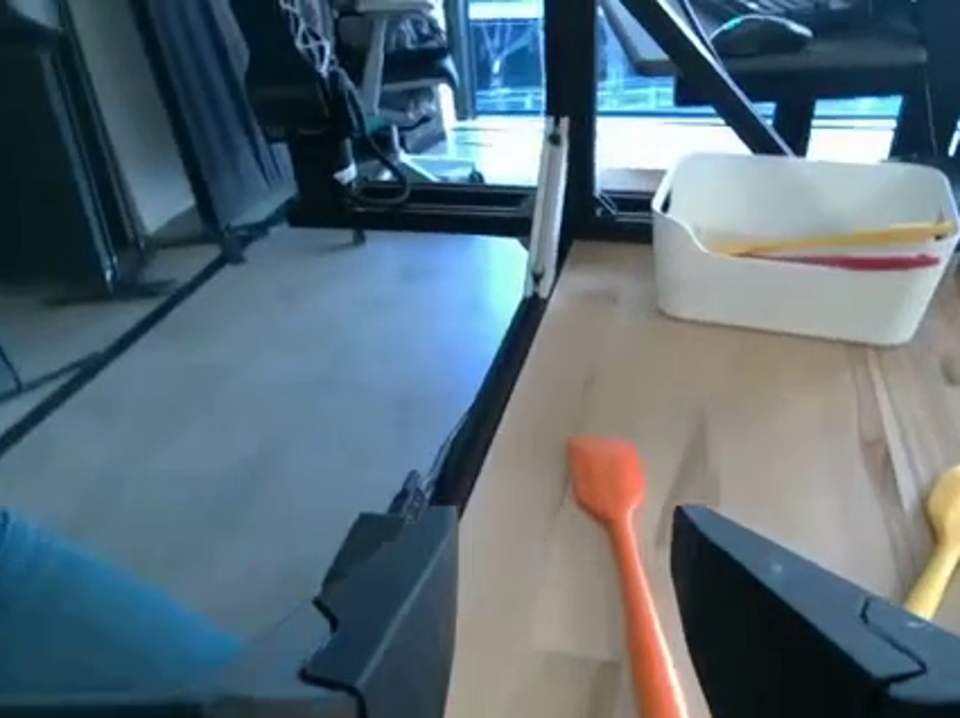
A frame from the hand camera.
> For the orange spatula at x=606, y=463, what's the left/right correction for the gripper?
Right by 4.5 centimetres.
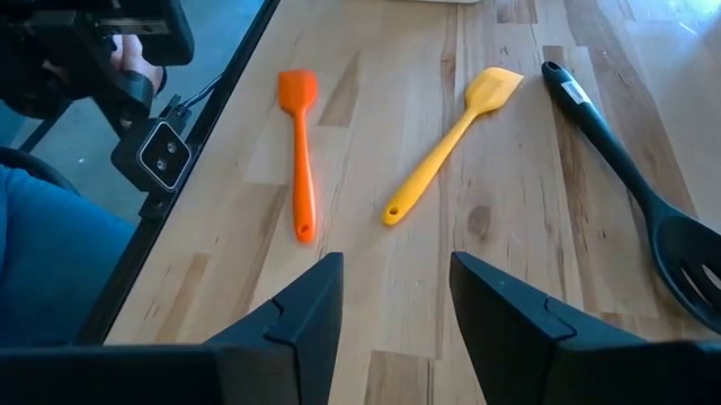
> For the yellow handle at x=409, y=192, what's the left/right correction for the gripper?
Right by 2.2 centimetres.
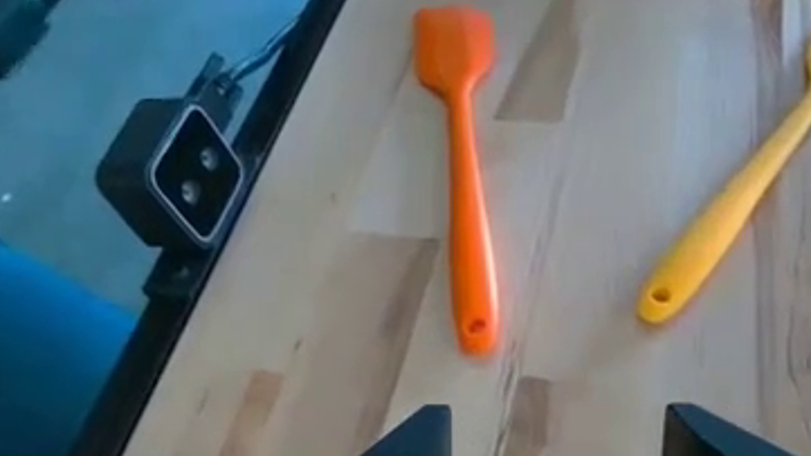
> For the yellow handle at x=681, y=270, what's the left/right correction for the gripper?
Right by 5.6 centimetres.
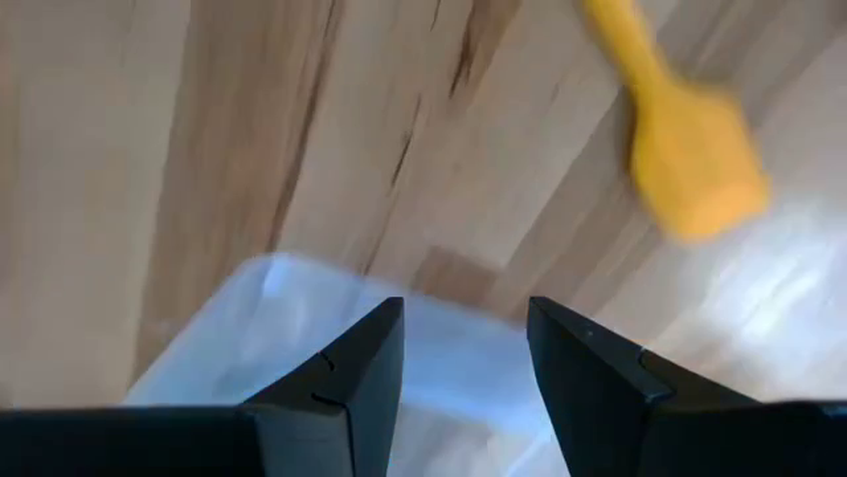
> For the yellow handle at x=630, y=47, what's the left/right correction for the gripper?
Right by 5.1 centimetres.
